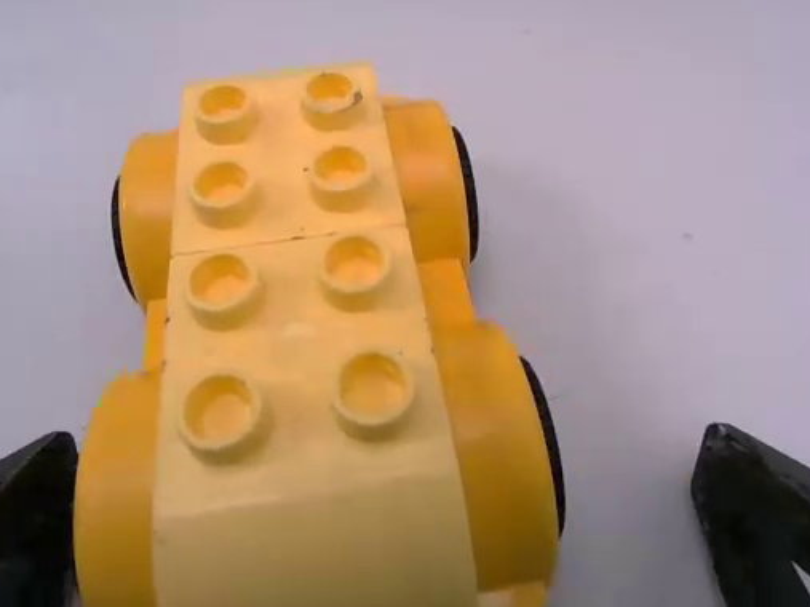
the car at column 296, row 310 z distance from camera (centimetres) = 7.5
EE-frame vertical error the car at column 296, row 310 (centimetres; use signs: + is up) = +3.2
lateral correction for the car at column 296, row 310 = left
